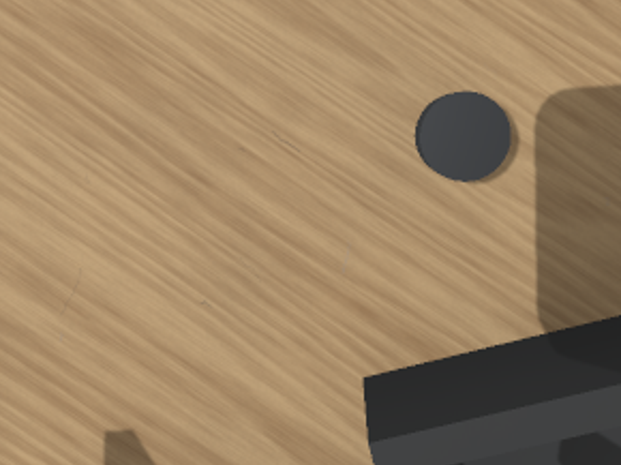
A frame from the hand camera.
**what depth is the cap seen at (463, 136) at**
Depth: 0.160 meters.

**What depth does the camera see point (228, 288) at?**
The depth is 0.177 meters.

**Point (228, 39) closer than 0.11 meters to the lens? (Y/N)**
N.

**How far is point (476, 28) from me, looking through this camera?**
About 0.169 meters.

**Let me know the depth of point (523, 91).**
The depth is 0.170 meters.

